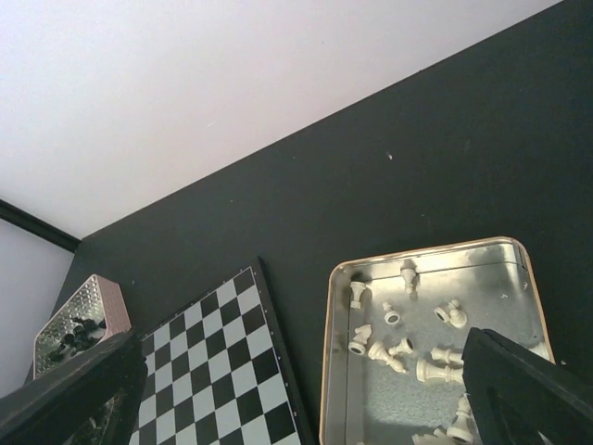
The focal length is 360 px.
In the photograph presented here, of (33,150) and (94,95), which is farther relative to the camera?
(33,150)

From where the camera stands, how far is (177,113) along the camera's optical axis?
0.652 metres

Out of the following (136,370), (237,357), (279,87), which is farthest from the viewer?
(279,87)

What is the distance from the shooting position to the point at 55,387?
6.3cm

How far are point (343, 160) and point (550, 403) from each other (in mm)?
503

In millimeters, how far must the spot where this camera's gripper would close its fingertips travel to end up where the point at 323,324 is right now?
339

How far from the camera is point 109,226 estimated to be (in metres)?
0.874

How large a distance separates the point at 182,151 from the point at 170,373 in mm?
421

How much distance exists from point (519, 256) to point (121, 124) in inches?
26.05

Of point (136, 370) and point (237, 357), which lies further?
point (237, 357)

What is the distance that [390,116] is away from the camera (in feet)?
1.791

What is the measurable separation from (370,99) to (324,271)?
1.008 ft

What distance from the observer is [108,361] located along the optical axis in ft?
0.254

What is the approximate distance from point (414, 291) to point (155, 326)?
39.3 centimetres

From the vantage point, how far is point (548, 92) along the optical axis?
42.2 cm

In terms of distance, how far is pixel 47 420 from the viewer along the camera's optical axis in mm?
60

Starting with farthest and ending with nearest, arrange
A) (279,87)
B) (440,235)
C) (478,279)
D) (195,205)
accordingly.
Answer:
1. (195,205)
2. (279,87)
3. (440,235)
4. (478,279)

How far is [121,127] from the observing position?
67.4 centimetres

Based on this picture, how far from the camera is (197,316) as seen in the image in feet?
1.700

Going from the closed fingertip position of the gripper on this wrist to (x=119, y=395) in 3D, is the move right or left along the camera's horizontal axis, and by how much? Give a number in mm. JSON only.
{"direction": "left", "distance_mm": 43}

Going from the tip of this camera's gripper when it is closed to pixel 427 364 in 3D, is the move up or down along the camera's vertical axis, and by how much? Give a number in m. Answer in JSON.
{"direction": "down", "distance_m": 0.095}

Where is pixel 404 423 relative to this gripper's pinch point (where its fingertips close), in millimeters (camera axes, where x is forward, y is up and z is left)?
(226, -145, -97)

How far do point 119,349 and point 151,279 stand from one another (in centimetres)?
62.0

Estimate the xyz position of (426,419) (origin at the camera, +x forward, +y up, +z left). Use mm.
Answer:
(313, -171, -117)

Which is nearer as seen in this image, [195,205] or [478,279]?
[478,279]

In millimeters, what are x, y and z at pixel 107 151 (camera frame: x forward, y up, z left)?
(722, 144, 371)

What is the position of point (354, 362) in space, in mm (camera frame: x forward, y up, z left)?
(376, -145, -64)
